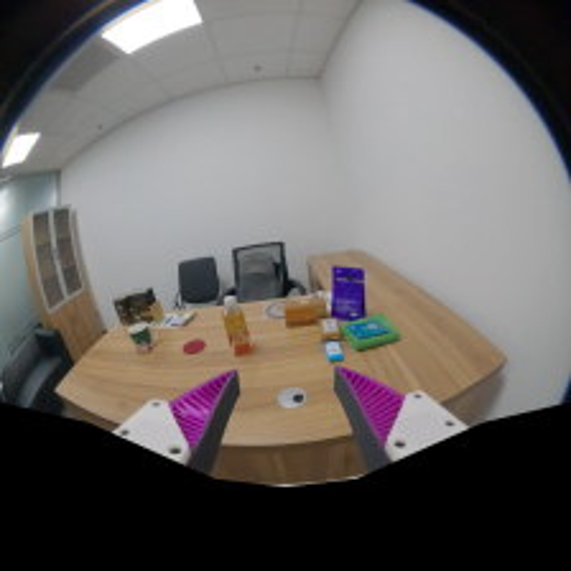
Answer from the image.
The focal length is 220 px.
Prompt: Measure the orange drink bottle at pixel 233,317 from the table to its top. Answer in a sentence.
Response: The orange drink bottle at pixel 233,317 rises 16.3cm from the table.

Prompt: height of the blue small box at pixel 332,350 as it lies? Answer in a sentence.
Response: The blue small box at pixel 332,350 stands 2.2cm high.

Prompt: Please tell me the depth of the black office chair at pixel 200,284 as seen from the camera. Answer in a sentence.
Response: The camera is separated from the black office chair at pixel 200,284 by 184.1cm.

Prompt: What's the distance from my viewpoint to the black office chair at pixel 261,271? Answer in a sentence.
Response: From the viewpoint of this photo, the black office chair at pixel 261,271 is 156.9cm away.

